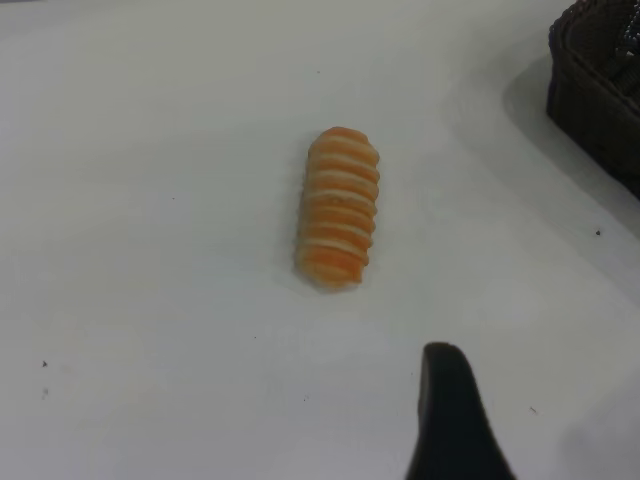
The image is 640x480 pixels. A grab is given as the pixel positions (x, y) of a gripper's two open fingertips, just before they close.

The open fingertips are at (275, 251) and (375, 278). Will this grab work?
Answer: No

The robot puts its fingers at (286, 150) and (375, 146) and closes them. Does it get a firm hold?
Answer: No

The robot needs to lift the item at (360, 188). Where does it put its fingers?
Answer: [[288, 202], [386, 216]]

